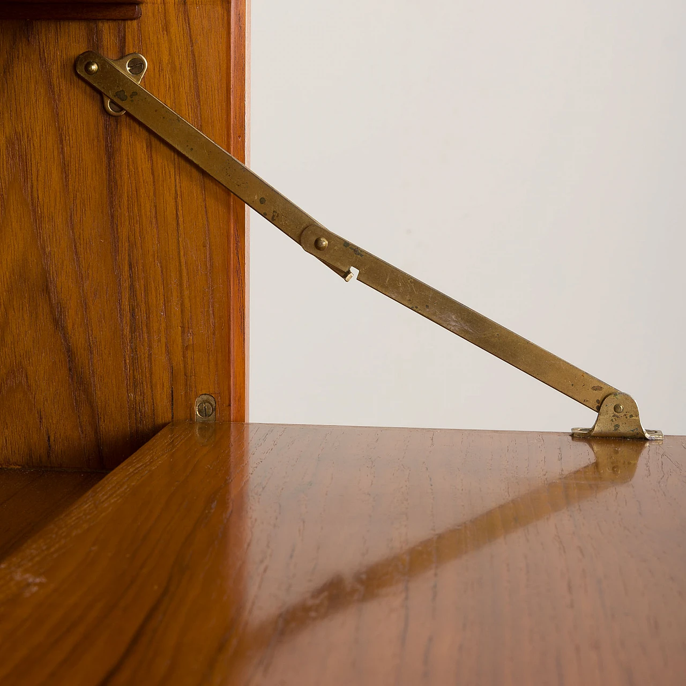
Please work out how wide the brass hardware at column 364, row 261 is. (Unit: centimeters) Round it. 1 centimeter
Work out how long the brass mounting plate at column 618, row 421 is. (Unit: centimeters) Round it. 3 centimeters
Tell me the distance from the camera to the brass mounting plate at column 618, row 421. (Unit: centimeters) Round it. 48 centimeters
